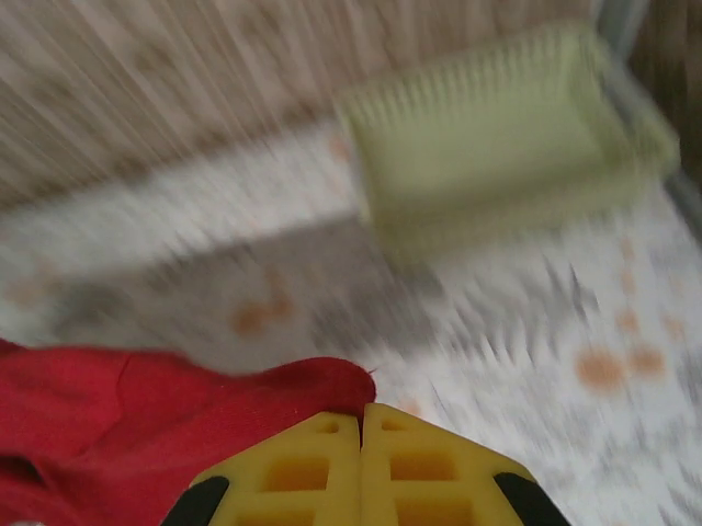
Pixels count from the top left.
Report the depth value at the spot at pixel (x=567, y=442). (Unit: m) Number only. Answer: 0.366
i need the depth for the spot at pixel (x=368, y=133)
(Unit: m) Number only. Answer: 0.541
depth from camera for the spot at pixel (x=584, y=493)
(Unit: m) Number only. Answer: 0.347
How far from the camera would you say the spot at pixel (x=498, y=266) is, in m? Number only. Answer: 0.456
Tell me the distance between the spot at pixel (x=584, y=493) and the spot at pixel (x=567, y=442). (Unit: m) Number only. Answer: 0.040
